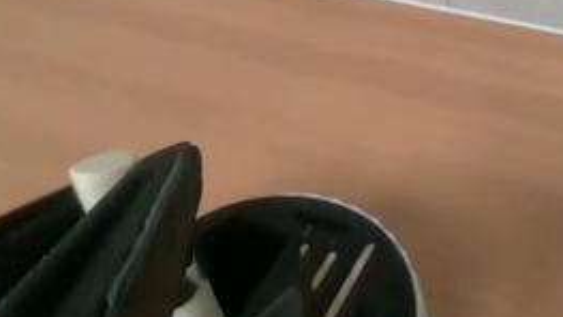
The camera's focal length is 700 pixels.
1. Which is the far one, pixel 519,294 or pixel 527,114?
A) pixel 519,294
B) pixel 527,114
B) pixel 527,114
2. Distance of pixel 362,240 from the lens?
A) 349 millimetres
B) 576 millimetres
A) 349 millimetres
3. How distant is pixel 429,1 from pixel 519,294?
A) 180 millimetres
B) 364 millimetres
B) 364 millimetres
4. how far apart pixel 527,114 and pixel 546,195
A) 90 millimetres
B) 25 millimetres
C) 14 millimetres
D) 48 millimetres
A) 90 millimetres
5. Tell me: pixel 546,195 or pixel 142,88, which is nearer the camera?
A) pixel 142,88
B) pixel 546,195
B) pixel 546,195
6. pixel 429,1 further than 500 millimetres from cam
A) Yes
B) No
A) Yes
